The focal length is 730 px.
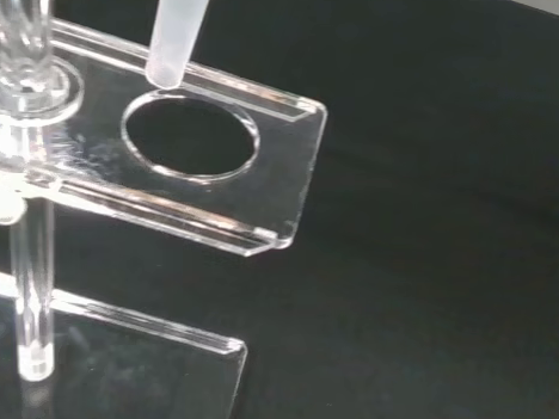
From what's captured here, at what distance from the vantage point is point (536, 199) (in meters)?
0.566

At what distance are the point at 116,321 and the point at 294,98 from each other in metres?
0.195

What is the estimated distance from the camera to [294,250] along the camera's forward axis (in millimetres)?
476

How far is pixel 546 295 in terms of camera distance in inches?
19.55

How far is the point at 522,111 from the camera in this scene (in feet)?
2.128

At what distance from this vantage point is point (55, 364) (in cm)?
38.4

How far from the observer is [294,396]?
0.402m

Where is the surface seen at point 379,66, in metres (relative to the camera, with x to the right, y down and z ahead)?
(0.089, -0.128, 0.647)

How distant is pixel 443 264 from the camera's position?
49.5cm

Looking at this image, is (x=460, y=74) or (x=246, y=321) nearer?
(x=246, y=321)

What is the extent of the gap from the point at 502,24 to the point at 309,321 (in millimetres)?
459

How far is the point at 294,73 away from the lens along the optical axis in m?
0.612

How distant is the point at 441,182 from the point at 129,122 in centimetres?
34.7

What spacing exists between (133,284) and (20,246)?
13.7cm

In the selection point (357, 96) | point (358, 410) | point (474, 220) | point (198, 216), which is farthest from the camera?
point (357, 96)

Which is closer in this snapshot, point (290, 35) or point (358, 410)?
point (358, 410)

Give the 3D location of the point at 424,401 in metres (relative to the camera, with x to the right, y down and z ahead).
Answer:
(0.083, 0.111, 0.416)

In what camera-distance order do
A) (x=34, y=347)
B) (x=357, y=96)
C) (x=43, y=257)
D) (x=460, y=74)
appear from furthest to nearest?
(x=460, y=74)
(x=357, y=96)
(x=34, y=347)
(x=43, y=257)

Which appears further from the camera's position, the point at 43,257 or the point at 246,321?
the point at 246,321

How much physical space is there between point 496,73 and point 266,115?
0.478 meters

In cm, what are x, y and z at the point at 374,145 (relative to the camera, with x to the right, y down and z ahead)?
(7.4, -5.1, 56.9)

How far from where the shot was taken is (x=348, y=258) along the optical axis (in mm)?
480

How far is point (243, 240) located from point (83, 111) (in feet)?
0.231
